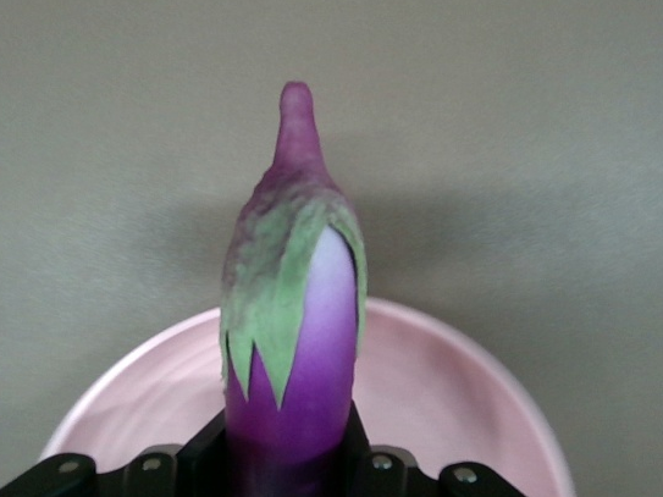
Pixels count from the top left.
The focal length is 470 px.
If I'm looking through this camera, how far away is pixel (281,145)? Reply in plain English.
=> Maybe 11.5 cm.
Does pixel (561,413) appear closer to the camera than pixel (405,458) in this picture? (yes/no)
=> no
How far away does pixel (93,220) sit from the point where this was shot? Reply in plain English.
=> It's about 18.7 cm away.
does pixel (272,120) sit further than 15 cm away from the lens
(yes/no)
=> yes
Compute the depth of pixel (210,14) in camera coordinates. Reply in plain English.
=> Approximately 19.3 cm.
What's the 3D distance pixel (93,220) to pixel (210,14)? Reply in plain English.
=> I get 9.6 cm.
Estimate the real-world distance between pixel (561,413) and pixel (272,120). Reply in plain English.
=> 17.6 cm or so.
